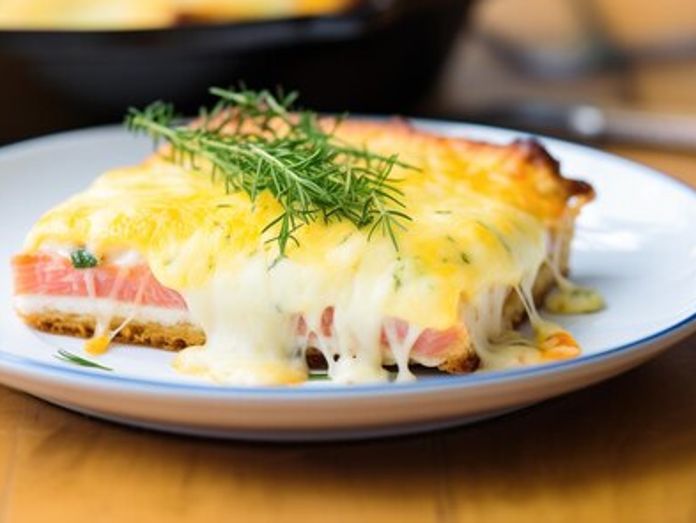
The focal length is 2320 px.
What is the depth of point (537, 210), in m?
0.56
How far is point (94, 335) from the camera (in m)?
0.55
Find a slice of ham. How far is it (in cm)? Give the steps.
Pixel: (158, 295)
Edge pixels: (13, 266), (466, 344)
Size in pixels = sqrt((466 - 13)^2 + (344 - 266)^2) = 460 px
Actual size: about 10.9 cm
Depth = focal length * actual size / size in pixels = 2320 * 10.9 / 460 = 55.0 cm
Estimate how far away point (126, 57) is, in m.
0.67
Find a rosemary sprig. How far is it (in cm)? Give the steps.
Pixel: (280, 160)
Edge pixels: (131, 110), (408, 217)
Size in pixels = sqrt((408 - 131)^2 + (217 - 110)^2) = 297 px
Actual size: about 7.1 cm
Depth = focal length * actual size / size in pixels = 2320 * 7.1 / 297 = 55.5 cm
